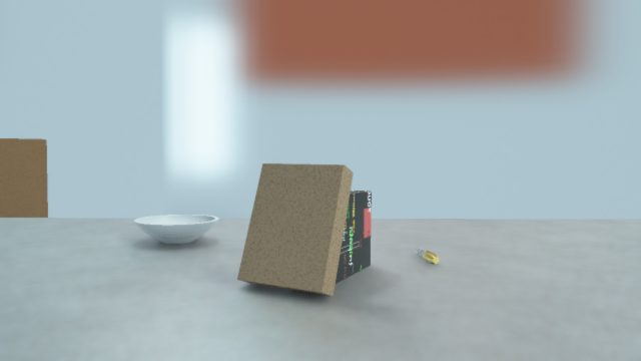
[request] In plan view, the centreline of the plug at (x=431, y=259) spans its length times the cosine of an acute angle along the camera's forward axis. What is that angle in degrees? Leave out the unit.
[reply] 9
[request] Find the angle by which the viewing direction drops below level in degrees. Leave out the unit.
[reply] 3
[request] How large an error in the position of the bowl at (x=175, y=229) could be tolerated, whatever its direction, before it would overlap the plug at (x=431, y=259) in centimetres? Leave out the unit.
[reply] 24.4
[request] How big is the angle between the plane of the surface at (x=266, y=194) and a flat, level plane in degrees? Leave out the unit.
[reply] 69
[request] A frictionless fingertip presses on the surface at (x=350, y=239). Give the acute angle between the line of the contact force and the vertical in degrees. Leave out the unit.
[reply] 90
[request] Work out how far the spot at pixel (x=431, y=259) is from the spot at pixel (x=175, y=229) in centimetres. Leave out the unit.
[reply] 29.0
